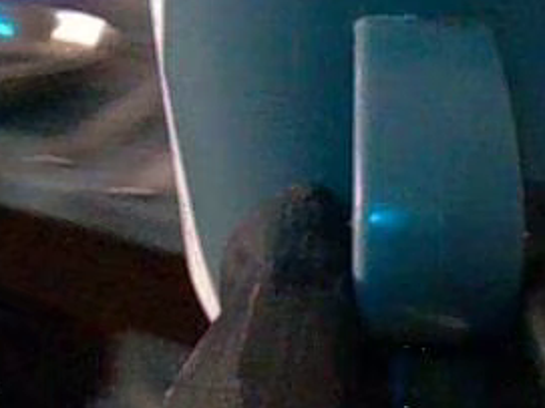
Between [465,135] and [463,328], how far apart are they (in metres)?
0.017

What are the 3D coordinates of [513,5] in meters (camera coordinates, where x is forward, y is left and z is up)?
(0.082, -0.025, 0.021)

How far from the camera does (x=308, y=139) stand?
0.094m

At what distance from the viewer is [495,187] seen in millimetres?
68

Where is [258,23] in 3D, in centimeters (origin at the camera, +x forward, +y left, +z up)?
(9.0, 0.1, 2.0)

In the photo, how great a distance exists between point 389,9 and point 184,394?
4.3 centimetres

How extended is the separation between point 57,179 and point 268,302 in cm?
33.2

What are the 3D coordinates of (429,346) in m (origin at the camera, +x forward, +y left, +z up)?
(0.073, -0.014, -0.013)

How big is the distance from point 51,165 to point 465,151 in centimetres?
35.0

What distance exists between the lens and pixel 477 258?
0.224 feet

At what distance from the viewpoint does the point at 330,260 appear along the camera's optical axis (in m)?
0.077

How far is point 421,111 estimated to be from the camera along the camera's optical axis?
0.072 metres

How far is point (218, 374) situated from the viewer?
0.211ft

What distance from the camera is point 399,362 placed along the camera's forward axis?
7.5cm

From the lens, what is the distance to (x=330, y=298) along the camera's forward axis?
72 millimetres

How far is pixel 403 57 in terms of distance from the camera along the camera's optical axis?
7.7 centimetres
